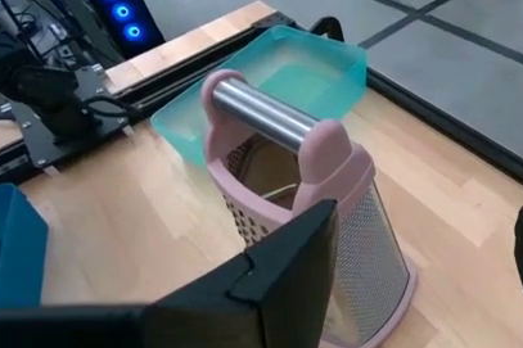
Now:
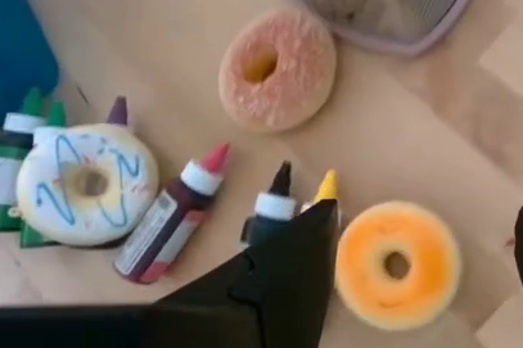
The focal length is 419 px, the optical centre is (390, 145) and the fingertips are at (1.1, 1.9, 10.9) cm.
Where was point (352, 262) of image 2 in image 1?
out of view
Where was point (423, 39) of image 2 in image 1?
[362, 346]
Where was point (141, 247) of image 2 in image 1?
out of view
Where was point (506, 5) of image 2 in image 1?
[429, 324]
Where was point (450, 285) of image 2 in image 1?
out of view
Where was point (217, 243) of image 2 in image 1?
out of view
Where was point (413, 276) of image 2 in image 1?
out of view
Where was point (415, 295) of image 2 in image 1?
out of view
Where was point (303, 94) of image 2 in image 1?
out of view
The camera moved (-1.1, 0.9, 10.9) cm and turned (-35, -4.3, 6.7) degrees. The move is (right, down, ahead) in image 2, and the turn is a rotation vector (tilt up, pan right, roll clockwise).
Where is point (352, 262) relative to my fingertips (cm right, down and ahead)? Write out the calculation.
Same point in image 1: out of view, so can't triangulate
Depth by eye ≈ 26.8 cm
Right of the camera = (x - centre x) × depth / focal length = (352 - 390) × 26.8 / 419 = -2.4 cm
Down from the camera = (y - centre y) × depth / focal length = (262 - 145) × 26.8 / 419 = 7.5 cm
From the fingertips = (right, down, depth) - fingertips = (-2.4, 7.5, 26.8) - (1.1, 1.9, 10.9) = (-3.5, 5.6, 15.9) cm
Between the fingers? no
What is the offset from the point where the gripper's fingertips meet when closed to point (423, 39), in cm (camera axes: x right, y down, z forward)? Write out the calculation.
Same point in image 1: (362, 346)
Lens distortion: small
With the camera's turn undone = (362, 346) rotated by (35, 4.3, -6.7) degrees = (402, 76)
Disparity in y = 76 - 39 = 37 px
Pixels from centre = 76 - 145 = -69 px
Depth = (focal length × move down - pixels from centre × move ahead) / disparity = (419 × 0.9 - (-69) × 10.9) / 37 = (377.1 - (-752.1)) / 37 = 1129.2 / 37 = 30.5 cm
Right of the camera = (x - centre x) × depth / focal length = (423 - 390) × 30.5 / 419 = 2.4 cm
Down from the camera = (y - centre y) × depth / focal length = (39 - 145) × 30.5 / 419 = -7.7 cm
From the fingertips = (right, down, depth) - fingertips = (2.4, -7.7, 30.5) - (1.1, 1.9, 10.9) = (1.3, -9.6, 19.6) cm
Between the fingers? no
